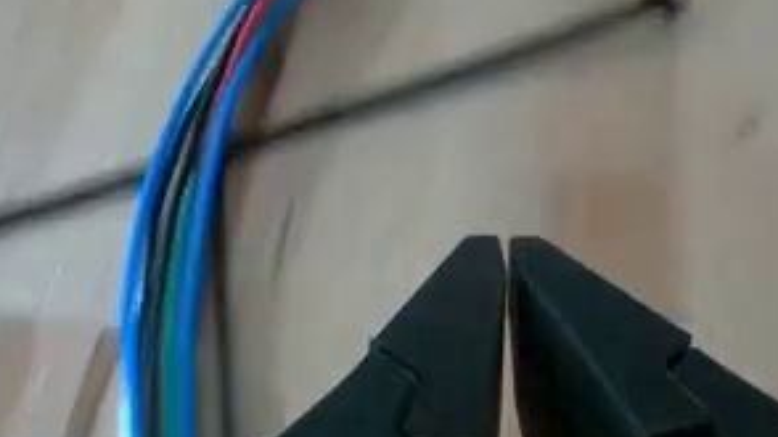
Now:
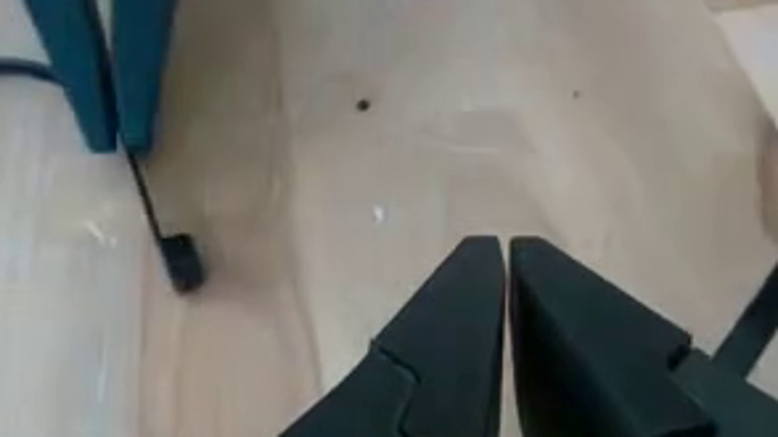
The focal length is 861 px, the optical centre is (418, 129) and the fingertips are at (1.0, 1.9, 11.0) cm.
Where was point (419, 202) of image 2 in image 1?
out of view
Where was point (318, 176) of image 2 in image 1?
[698, 180]
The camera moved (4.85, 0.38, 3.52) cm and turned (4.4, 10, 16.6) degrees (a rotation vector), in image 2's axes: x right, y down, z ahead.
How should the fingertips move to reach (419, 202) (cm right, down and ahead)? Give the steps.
In image 1: out of view, so can't triangulate
Depth ~ 14.9 cm
Right of the camera = (x - centre x) * depth / focal length = (419 - 418) * 14.9 / 861 = 0.0 cm
Down from the camera = (y - centre y) * depth / focal length = (202 - 129) * 14.9 / 861 = 1.3 cm
From the fingertips = (right, down, depth) - fingertips = (0.0, 1.3, 14.9) - (1.0, 1.9, 11.0) = (-1.0, -0.6, 3.9) cm
Between the fingers? no
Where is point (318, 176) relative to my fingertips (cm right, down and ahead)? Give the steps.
In image 1: (698, 180)
Lens distortion: small
Without the rotation = (698, 180) rotated by (-4.4, -10, -16.6) degrees = (554, 184)
Parallax in x = 554 - 318 = 236 px
Pixels from centre = 554 - 418 = 136 px
Depth = (focal length * move right - pixels from centre * move ahead) / parallax = (861 * 4.85 - 136 * 3.52) / 236 = (4175.85 - 478.72) / 236 = 3697.13 / 236 = 15.7 cm
Right of the camera = (x - centre x) * depth / focal length = (318 - 418) * 15.7 / 861 = -1.8 cm
Down from the camera = (y - centre y) * depth / focal length = (176 - 129) * 15.7 / 861 = 0.9 cm
From the fingertips = (right, down, depth) - fingertips = (-1.8, 0.9, 15.7) - (1.0, 1.9, 11.0) = (-2.8, -1.0, 4.7) cm
Between the fingers? no
